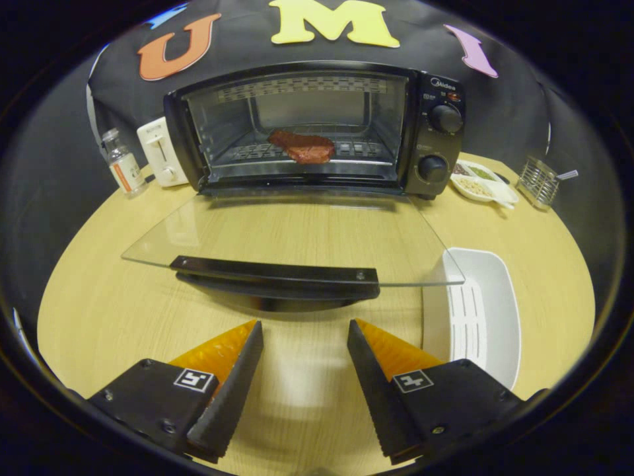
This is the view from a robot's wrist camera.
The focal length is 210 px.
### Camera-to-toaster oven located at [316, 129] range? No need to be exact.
Maybe 37 cm.

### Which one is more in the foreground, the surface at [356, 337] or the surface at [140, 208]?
The surface at [356, 337] is closer.

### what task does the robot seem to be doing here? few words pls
Cooking meat in a toaster oven

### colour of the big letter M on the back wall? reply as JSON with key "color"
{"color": "yellow"}

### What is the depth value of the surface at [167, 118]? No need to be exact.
Somewhere near 17 cm.

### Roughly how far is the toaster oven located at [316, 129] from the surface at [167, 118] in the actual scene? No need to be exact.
I'd say 28 cm.

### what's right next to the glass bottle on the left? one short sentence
A white box-shaped item with a slot in its front is next to the bottle.

